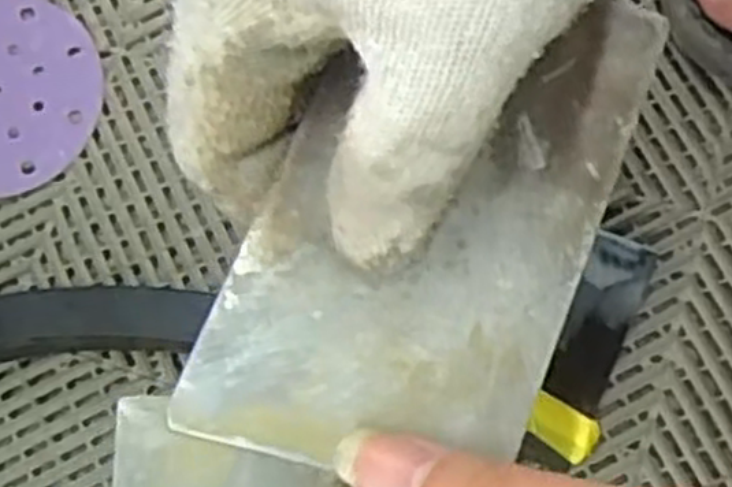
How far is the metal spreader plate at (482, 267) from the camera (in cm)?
23.5
